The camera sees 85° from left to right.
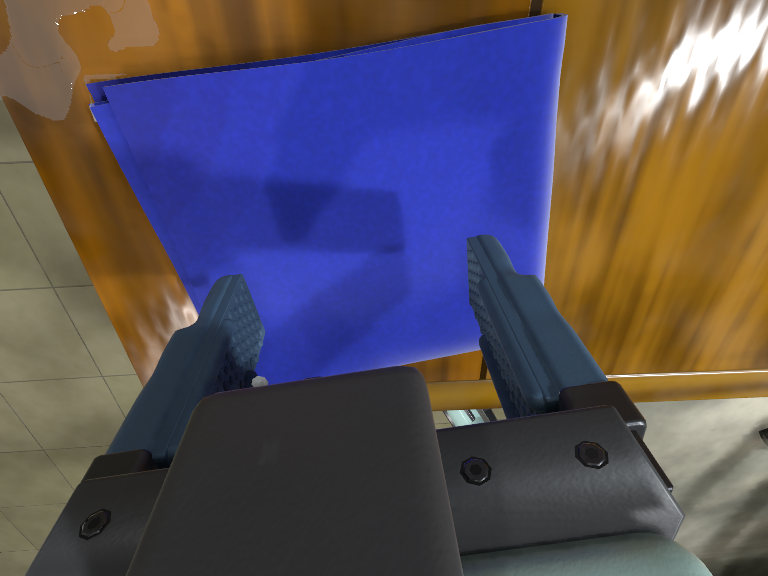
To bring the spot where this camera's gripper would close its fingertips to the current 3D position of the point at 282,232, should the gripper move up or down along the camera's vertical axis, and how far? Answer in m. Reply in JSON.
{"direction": "up", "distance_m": 0.024}

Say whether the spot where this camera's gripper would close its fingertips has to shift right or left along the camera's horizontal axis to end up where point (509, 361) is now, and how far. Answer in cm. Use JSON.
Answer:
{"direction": "right", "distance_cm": 3.9}

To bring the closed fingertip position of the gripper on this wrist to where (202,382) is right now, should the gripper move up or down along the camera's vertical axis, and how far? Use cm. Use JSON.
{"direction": "down", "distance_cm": 2.4}

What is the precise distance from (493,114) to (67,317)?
4.091 feet

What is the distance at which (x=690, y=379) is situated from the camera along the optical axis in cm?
26.4

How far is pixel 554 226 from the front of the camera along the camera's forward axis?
0.653ft

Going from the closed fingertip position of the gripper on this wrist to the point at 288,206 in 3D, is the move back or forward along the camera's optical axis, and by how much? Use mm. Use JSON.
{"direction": "forward", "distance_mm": 19}

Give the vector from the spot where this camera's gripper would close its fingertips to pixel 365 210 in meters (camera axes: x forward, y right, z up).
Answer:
(0.022, 0.001, 0.033)

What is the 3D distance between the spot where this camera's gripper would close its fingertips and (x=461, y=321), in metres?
0.074

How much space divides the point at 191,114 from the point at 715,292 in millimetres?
267

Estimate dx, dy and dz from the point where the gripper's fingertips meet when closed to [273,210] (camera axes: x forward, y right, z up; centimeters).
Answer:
(2.0, -3.8, 3.2)

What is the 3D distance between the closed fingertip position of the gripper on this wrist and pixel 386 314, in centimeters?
5.5

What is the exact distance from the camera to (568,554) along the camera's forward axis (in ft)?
0.177

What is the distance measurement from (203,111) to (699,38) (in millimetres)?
187

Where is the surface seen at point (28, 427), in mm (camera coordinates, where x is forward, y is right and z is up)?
(1279, -1078, -423)

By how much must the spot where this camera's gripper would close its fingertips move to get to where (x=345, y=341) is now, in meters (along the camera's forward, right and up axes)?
(0.059, -0.011, -0.028)

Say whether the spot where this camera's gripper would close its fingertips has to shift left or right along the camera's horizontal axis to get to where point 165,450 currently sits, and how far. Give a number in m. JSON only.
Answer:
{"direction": "left", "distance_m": 0.038}

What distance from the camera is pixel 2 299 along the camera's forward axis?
1028 millimetres

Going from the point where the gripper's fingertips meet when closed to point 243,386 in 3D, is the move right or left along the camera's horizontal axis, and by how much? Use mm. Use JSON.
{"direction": "left", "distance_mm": 36}

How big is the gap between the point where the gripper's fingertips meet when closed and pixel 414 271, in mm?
47
